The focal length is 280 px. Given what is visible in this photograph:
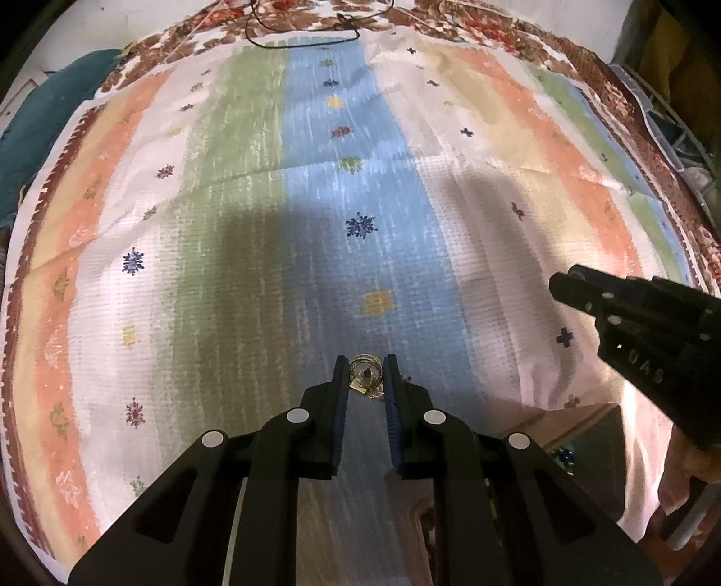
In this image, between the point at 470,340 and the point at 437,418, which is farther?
the point at 470,340

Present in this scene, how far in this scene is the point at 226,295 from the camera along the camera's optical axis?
0.556 feet

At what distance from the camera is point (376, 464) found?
144 millimetres

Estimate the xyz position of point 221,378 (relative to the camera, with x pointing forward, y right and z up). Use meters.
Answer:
(0.149, -0.089, -0.050)

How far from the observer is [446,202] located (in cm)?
20.8

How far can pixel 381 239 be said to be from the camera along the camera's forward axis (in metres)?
0.194

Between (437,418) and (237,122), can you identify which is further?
(237,122)

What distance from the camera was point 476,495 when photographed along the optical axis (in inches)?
1.79

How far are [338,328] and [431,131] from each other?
0.215 metres

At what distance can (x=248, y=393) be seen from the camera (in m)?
0.149

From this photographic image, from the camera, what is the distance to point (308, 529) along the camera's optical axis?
12.1cm

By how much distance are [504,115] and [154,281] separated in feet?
1.396

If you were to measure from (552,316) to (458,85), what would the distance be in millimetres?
329

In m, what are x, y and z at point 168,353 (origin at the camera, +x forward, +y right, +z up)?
(0.149, -0.132, -0.037)

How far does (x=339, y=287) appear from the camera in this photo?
7.13 inches

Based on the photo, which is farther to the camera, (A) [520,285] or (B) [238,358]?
(A) [520,285]

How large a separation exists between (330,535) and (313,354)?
0.118 meters
